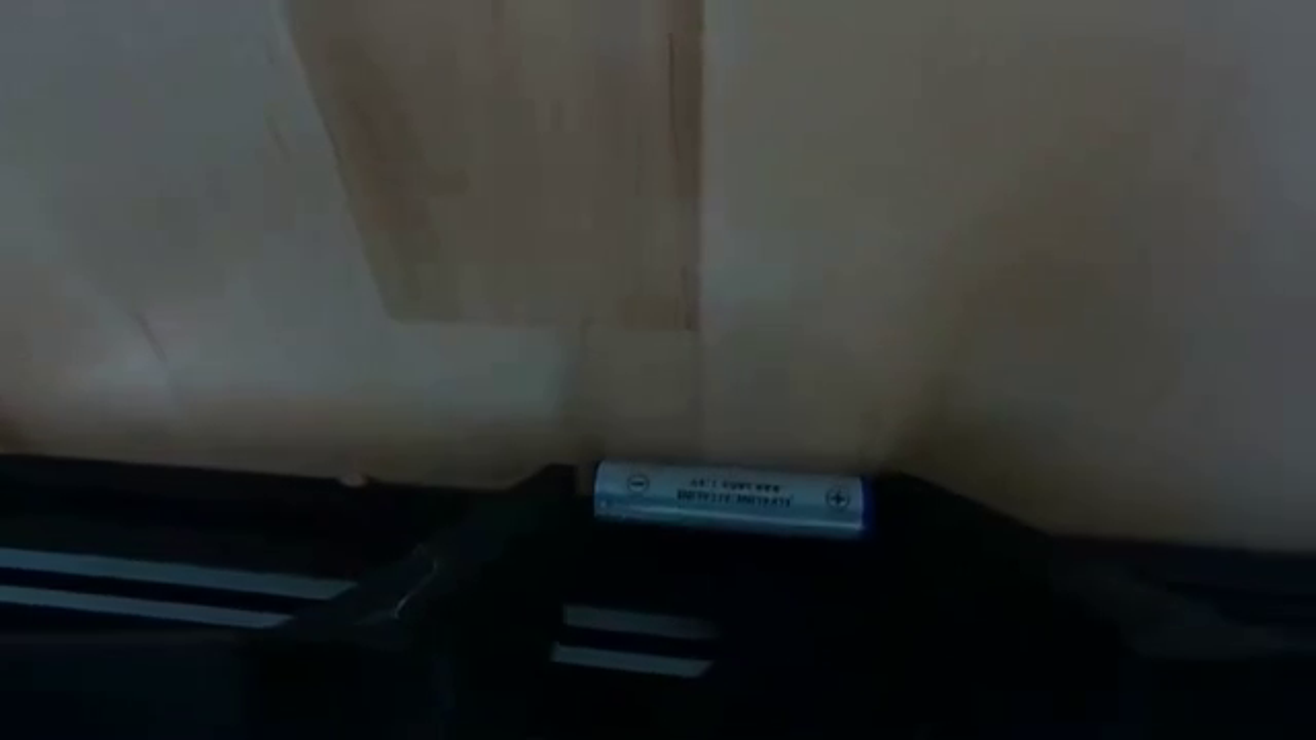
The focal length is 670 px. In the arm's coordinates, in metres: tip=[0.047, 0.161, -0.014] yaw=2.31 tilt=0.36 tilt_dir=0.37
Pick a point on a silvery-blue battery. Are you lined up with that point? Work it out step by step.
Silvery-blue battery: at (730, 494)
Going straight down, the gripper lands at: (728, 489)
Error right in the image ≈ 0.001 m
Error up in the image ≈ 0.011 m
Image right, in the arm's axes = (cos(yaw), sin(yaw)) = (cos(2.31), sin(2.31)) = (-0.674, 0.739)
Image up, in the arm's axes = (-sin(yaw), cos(yaw)) = (-0.739, -0.674)
Move = error right · image right + error up · image up = 0.001 · (-0.674, 0.739) + 0.011 · (-0.739, -0.674) = (-0.009, -0.007) m
Goal = tip + move = (0.047, 0.161) + (-0.009, -0.007) = (0.038, 0.154) m
Length of the move = √((-0.009)² + (-0.007)²) = 0.011 m
Lined up (within 0.02 m)? 0.011 < 0.02, so yes
